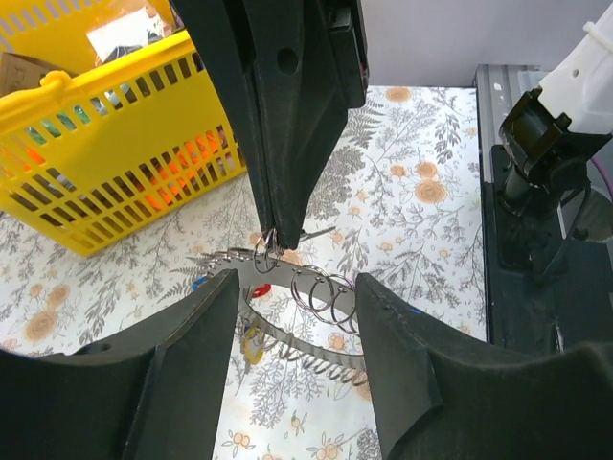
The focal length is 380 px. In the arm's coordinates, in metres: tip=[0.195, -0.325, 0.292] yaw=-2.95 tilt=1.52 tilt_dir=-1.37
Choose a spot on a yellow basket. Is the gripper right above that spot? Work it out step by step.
Yellow basket: pixel (107, 148)
Spot straight below the gripper: (333, 416)
Offset right in the image ≈ -0.226 m
Offset up in the image ≈ 0.238 m
Image right, in the arm's axes = (cos(yaw), sin(yaw)) = (cos(-2.95), sin(-2.95)) = (-0.982, -0.190)
Image up, in the arm's axes = (-sin(yaw), cos(yaw)) = (0.190, -0.982)
Move = offset right × image right + offset up × image up = -0.226 × (-0.982, -0.190) + 0.238 × (0.190, -0.982) = (0.267, -0.191) m
Goal = tip + move = (0.195, -0.325) + (0.267, -0.191) = (0.462, -0.516) m
Length of the move = √(0.267² + (-0.191)²) = 0.328 m
Lined up (within 0.02 m)? 0.328 ≥ 0.02, so no
